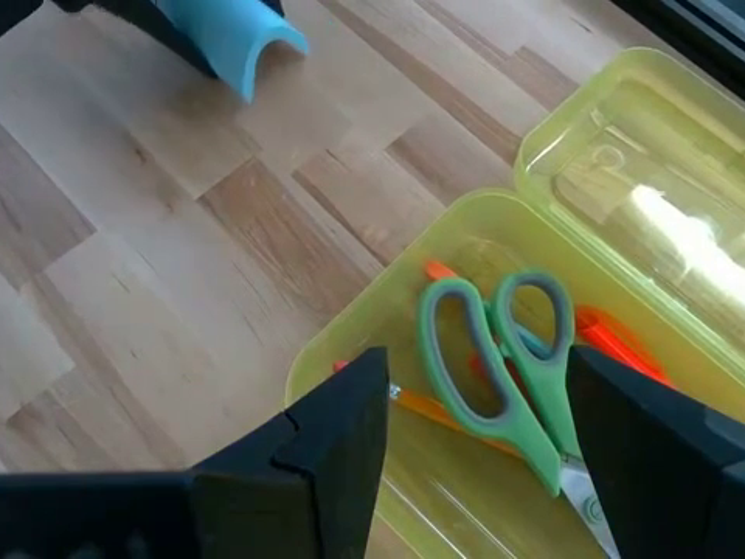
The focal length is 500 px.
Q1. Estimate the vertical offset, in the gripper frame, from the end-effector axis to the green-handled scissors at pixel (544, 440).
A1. 8.0cm down.

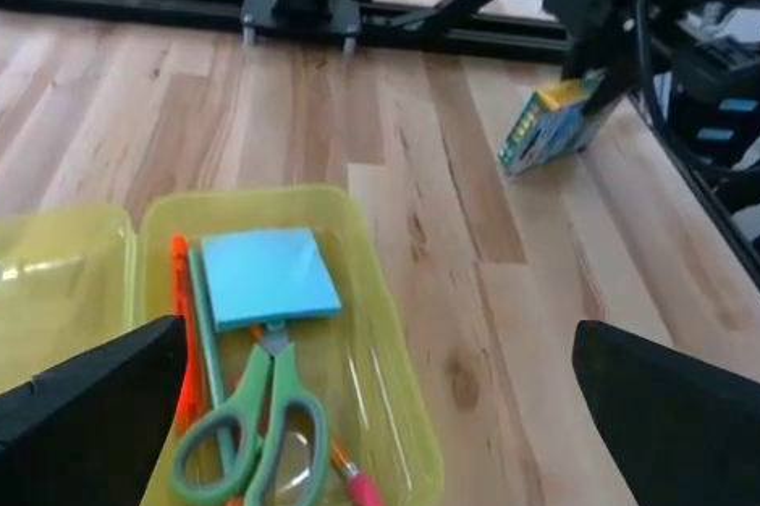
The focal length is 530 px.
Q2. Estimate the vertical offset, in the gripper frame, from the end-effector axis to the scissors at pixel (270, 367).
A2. 10.3cm down.

